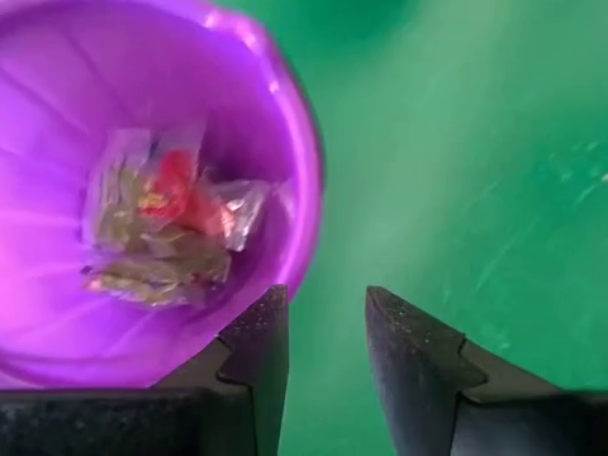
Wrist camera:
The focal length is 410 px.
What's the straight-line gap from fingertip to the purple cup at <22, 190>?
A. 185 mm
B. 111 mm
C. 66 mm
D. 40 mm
A.
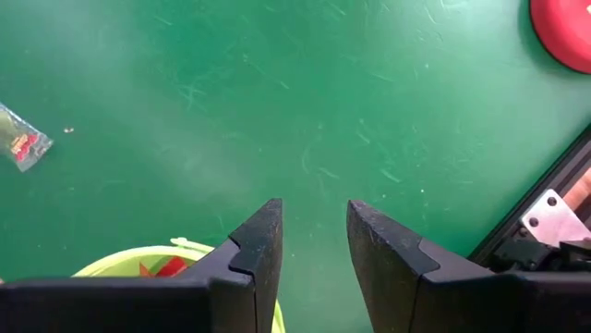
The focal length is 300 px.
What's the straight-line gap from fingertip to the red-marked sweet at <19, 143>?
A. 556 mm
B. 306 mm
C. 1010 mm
B.
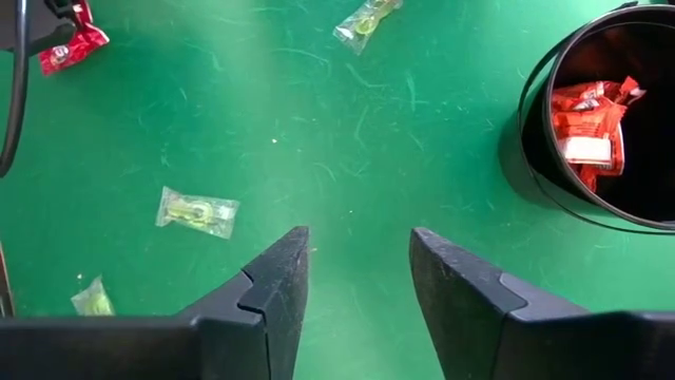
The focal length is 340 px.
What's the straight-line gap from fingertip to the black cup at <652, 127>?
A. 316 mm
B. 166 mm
A.
